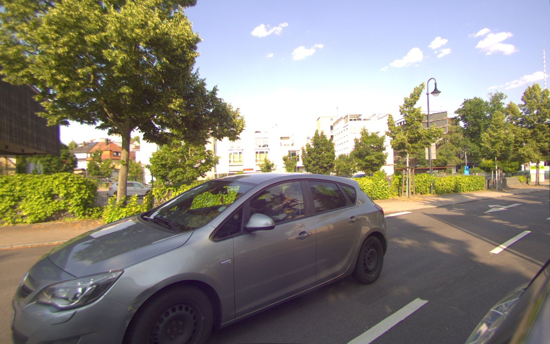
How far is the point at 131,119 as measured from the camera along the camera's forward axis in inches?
354

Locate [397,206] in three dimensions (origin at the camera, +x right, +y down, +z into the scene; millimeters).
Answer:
(5005, 1461, 11320)

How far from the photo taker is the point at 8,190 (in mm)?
7241

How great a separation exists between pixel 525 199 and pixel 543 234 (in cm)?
1002

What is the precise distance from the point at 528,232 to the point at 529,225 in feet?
3.56

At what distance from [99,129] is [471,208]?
13.9m

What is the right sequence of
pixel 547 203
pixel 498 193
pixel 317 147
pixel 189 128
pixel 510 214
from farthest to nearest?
pixel 317 147 → pixel 498 193 → pixel 547 203 → pixel 510 214 → pixel 189 128

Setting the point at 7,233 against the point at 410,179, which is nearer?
the point at 7,233

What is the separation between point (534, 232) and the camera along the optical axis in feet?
22.5

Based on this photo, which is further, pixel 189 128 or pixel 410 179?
pixel 410 179

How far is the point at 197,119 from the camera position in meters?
8.96

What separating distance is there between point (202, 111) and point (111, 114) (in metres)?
2.58

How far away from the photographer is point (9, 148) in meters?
27.2

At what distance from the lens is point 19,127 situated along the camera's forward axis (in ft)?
71.4

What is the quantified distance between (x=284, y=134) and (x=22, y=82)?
72513 millimetres

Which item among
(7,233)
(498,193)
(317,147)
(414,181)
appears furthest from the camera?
(317,147)

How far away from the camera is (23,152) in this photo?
1222 inches

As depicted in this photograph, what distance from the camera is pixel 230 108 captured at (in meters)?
9.96

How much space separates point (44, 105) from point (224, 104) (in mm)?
5706

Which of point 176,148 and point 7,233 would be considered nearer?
point 7,233

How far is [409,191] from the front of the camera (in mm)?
14628

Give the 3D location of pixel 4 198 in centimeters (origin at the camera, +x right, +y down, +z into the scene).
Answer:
(-681, 73, 725)

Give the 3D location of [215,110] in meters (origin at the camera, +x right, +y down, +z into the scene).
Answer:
(-1.89, -1.90, 9.64)
